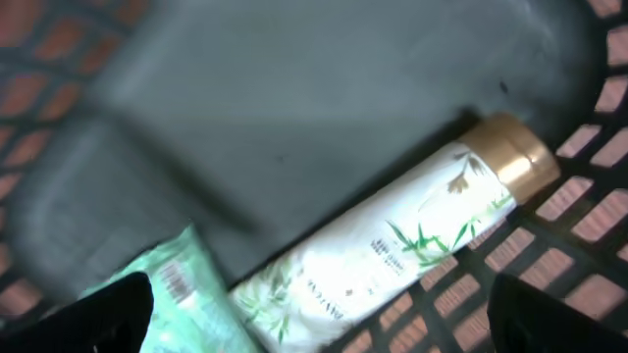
The gripper is lined up with the pale green packet at x=168, y=295 once it moves 0.096 m left and 0.089 m down.
For the fingers to line up with the white bottle at x=392, y=246, the hand should shift 0.045 m right.
Moving straight along its axis, the tool tip reaches the level of the white bottle at x=392, y=246 after 0.076 m.
The depth of the pale green packet at x=168, y=295 is 0.208 m.
